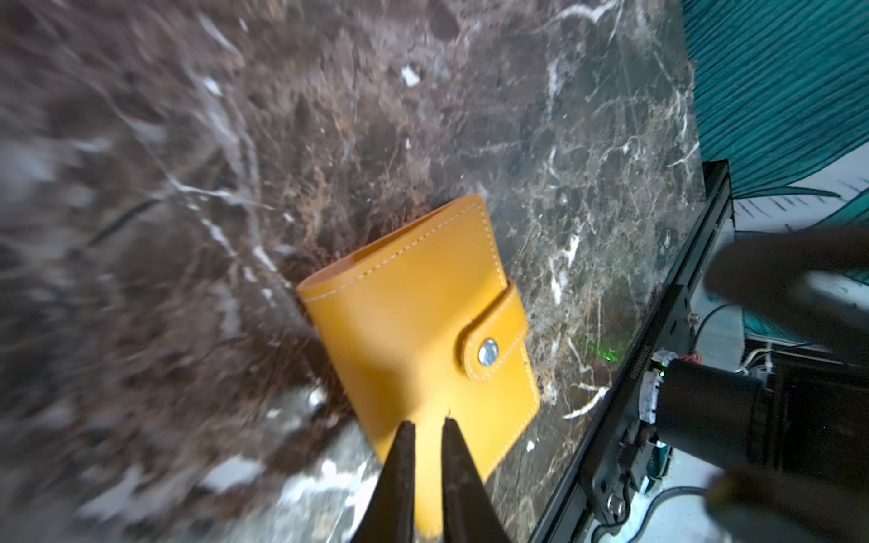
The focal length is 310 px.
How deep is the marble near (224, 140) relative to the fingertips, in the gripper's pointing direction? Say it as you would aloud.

thirty millimetres

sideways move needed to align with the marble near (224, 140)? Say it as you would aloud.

left: fifty-five millimetres

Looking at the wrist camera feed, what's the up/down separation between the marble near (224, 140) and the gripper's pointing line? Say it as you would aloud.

up: seventy-eight millimetres

